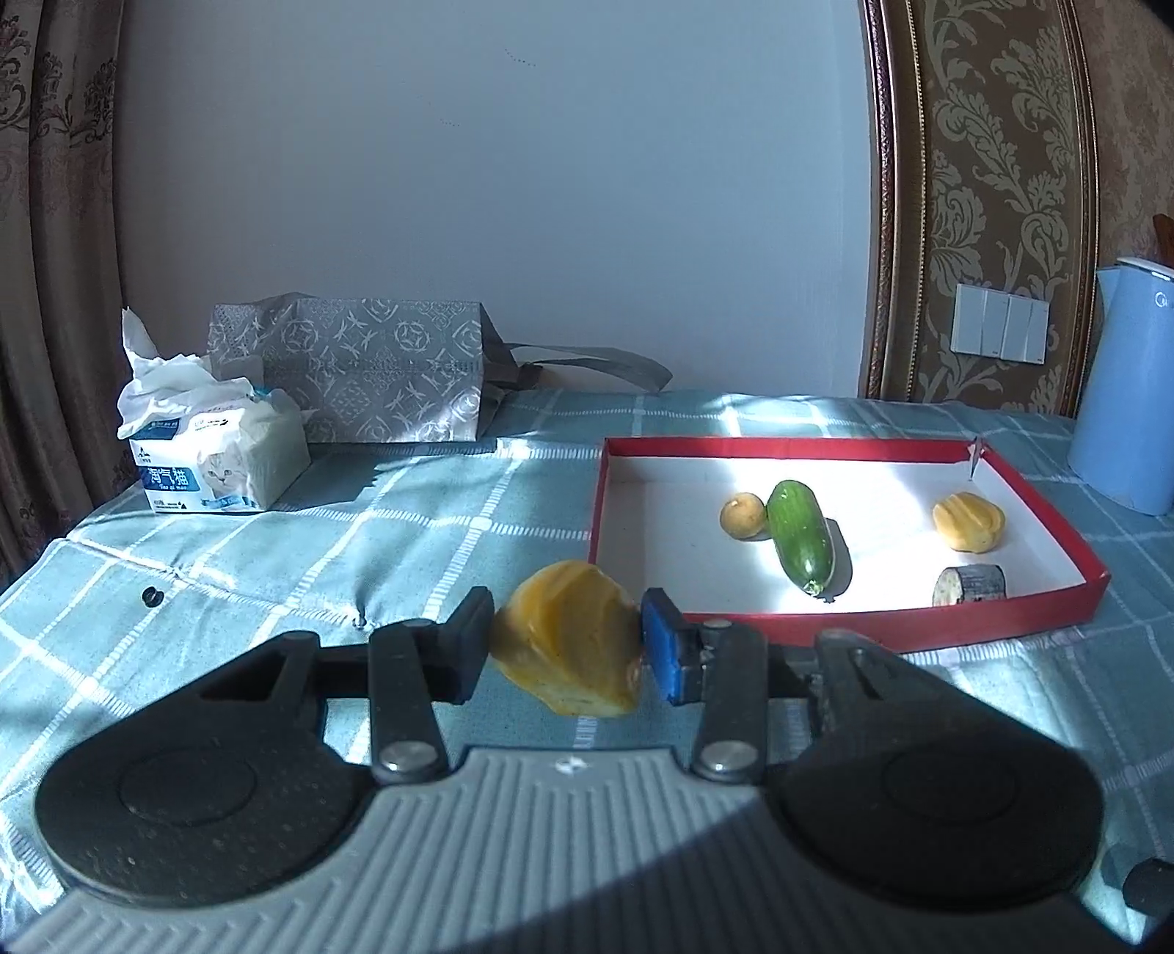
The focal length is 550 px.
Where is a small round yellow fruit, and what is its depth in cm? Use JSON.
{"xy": [743, 514], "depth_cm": 30.7}
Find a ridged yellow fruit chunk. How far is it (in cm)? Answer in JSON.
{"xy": [564, 641], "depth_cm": 12.7}
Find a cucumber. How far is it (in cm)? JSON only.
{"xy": [797, 521], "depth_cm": 28.1}
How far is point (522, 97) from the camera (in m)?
0.60
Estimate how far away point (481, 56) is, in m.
0.57
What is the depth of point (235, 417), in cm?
34.5
